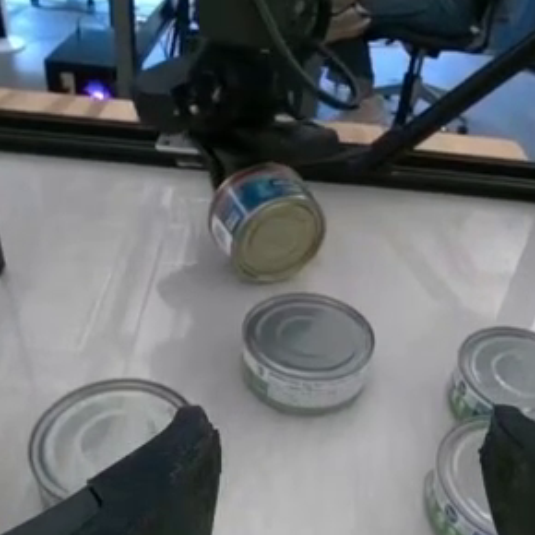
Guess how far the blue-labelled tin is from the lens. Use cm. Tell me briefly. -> About 43.4 centimetres.
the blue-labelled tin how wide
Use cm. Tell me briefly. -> About 7.7 centimetres, judging by the image.
